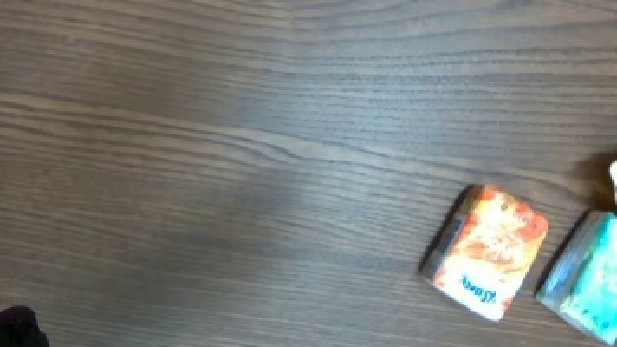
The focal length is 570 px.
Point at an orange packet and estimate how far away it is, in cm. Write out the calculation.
Pixel: (479, 262)
Endpoints: (457, 301), (514, 198)
Apparent size = sqrt((514 - 457)^2 + (301 - 198)^2) = 118 px
True size: about 7.5 cm
Depth = focal length * true size / apparent size = 570 * 7.5 / 118 = 36.2 cm
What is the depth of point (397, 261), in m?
0.379
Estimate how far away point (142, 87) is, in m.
0.358
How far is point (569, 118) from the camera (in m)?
0.397
